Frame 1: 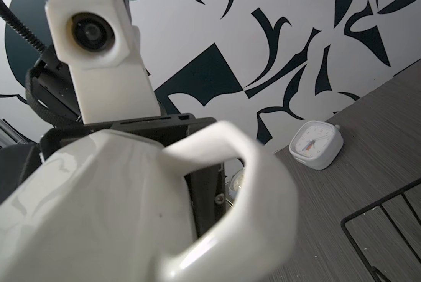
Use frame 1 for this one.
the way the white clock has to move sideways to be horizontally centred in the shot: left.
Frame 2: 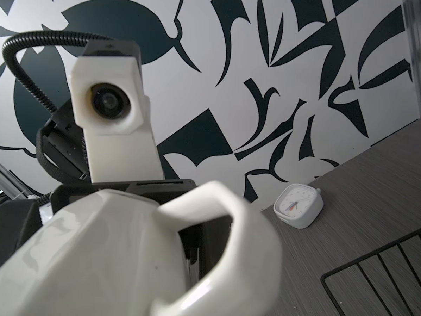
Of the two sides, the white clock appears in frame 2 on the right.
